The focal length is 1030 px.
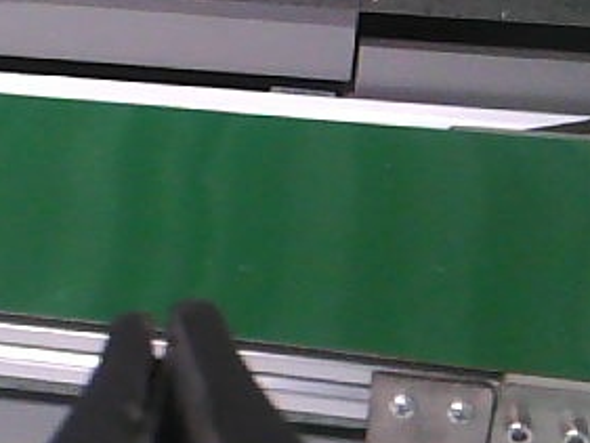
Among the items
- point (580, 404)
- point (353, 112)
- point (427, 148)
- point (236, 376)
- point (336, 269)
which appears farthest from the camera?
point (353, 112)

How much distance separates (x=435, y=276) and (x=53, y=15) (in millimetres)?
343

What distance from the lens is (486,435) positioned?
1.022 feet

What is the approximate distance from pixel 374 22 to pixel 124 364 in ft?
1.760

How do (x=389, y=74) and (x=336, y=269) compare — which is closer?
(x=336, y=269)

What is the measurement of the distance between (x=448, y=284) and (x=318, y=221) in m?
0.051

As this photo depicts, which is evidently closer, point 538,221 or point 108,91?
point 538,221

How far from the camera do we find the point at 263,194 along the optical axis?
14.95 inches

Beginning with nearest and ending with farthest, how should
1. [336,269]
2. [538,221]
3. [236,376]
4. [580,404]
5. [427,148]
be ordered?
1. [236,376]
2. [580,404]
3. [336,269]
4. [538,221]
5. [427,148]

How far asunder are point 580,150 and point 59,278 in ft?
0.709

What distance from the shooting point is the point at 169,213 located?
0.364m

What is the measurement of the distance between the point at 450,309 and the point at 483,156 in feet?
0.344

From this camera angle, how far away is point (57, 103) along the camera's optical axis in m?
0.426

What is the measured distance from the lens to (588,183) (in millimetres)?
404

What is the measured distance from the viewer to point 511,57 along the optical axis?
608 millimetres

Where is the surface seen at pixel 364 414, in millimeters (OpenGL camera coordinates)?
(19, -55, -314)

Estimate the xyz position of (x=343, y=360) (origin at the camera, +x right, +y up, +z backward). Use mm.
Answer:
(13, -39, -308)

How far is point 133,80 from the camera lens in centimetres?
62.5

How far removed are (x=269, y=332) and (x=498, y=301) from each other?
74 mm

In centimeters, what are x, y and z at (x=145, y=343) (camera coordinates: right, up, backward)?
(-1.5, -1.2, -10.4)

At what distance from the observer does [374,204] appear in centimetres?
37.9

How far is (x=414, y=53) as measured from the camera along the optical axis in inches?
23.98
